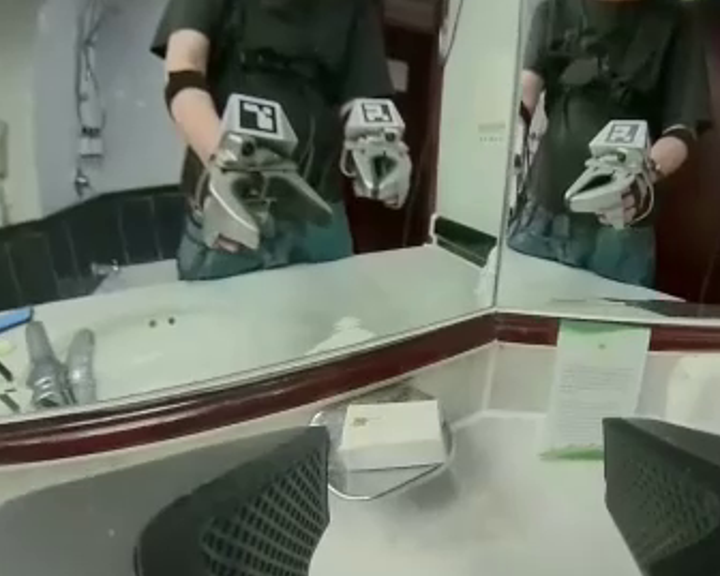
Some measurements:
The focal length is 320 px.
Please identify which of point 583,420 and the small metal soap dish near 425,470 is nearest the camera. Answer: the small metal soap dish near 425,470
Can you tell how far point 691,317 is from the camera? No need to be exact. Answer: 22 cm
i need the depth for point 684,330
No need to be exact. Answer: 22 cm
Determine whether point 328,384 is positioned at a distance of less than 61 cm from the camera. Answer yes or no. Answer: yes
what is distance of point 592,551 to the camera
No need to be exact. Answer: 18 cm
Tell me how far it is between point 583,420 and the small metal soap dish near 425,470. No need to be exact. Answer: 18 cm
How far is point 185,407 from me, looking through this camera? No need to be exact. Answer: 23 cm
